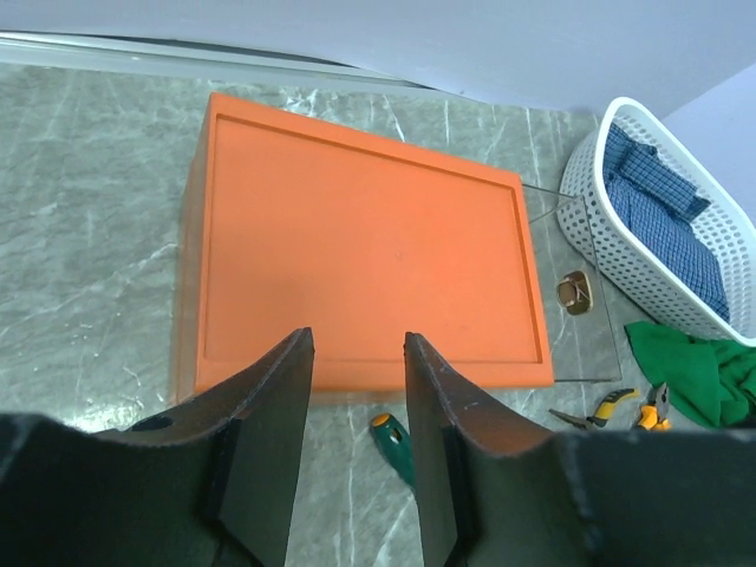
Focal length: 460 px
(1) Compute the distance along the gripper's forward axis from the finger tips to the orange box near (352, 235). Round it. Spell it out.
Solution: five inches
